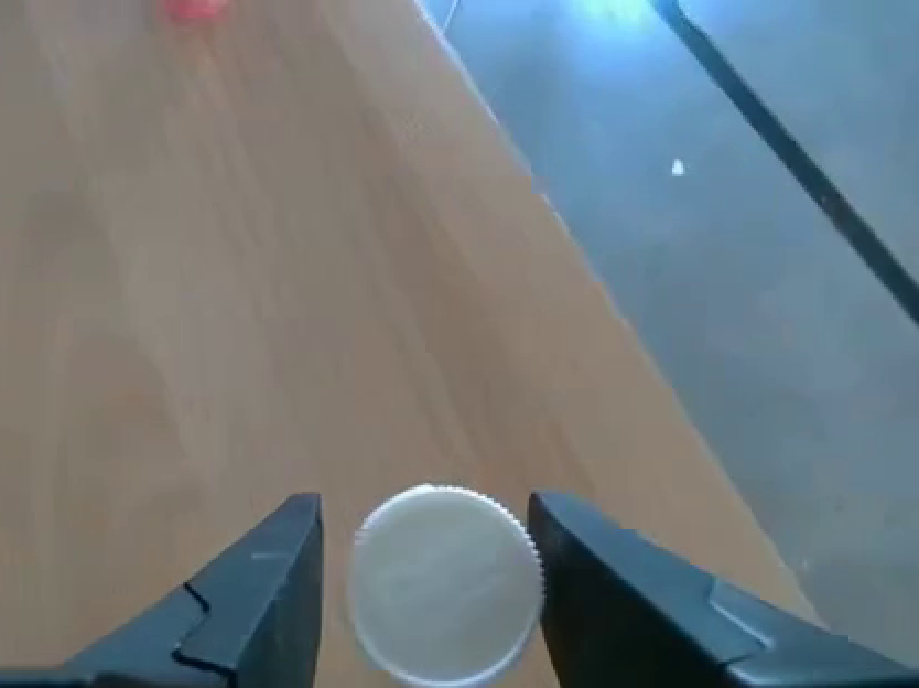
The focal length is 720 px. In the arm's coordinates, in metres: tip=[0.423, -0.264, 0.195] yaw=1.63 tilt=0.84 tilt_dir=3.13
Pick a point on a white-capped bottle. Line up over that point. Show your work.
White-capped bottle: at (446, 583)
Spot straight below the gripper: (438, 517)
Offset right in the picture ≈ -0.001 m
Offset up in the picture ≈ -0.013 m
Picture right, in the arm's axes = (cos(yaw), sin(yaw)) = (cos(1.63), sin(1.63)) = (-0.059, 0.998)
Picture up, in the arm's axes = (-sin(yaw), cos(yaw)) = (-0.998, -0.059)
Move = offset right · picture right + offset up · picture up = -0.001 · (-0.059, 0.998) + (-0.013) · (-0.998, -0.059) = (0.013, 0.000) m
Target = tip + move = (0.423, -0.264) + (0.013, 0.000) = (0.436, -0.264) m
Distance to move = √(0.013² + 0.000²) = 0.013 m
Lined up to begin with (within 0.02 m)? 0.013 < 0.02, so yes
